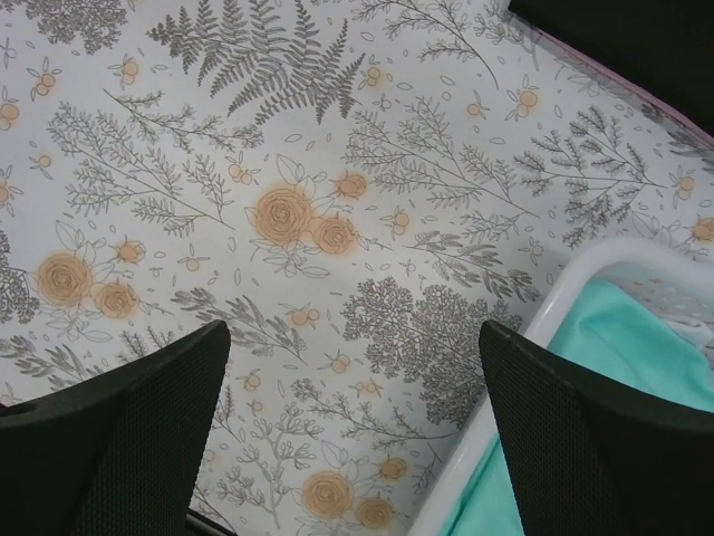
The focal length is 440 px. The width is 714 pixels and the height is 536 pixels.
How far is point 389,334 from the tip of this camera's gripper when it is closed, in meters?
0.189

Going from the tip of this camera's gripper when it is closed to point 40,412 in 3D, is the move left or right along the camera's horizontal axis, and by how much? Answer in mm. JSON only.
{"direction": "left", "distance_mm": 51}

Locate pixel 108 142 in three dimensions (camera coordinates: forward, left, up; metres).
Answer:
(0.320, 0.183, 0.096)

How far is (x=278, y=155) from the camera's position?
324mm

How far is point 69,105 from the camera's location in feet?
1.043

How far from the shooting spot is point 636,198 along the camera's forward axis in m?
0.331

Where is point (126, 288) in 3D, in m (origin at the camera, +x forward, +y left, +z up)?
(0.328, 0.174, -0.012)

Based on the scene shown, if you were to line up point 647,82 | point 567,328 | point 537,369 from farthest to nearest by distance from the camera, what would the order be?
1. point 647,82
2. point 567,328
3. point 537,369

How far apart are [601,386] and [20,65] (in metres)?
0.410

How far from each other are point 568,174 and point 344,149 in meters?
0.170

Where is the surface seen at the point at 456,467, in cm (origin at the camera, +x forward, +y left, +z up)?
(24.9, -5.7, -11.1)

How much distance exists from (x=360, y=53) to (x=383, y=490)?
1.095 feet

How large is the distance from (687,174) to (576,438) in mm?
343

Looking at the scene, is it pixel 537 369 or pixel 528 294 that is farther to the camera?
pixel 528 294

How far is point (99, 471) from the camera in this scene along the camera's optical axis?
0.245 ft

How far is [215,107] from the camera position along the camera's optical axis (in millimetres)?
320

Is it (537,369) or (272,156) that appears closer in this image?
(537,369)

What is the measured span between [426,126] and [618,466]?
29.1 cm

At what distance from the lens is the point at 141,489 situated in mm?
89

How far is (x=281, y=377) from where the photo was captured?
335mm

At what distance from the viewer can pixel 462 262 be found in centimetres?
33.2

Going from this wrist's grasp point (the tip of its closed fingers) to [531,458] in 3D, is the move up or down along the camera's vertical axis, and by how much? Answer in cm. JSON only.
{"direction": "down", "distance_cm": 2.5}

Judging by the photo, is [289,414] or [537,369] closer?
[537,369]

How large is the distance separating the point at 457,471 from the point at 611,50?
299 mm

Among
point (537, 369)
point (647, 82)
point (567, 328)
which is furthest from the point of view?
point (647, 82)

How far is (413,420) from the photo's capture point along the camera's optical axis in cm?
33.9

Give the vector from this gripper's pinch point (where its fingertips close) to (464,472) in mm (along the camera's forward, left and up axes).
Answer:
(100, -63, -95)
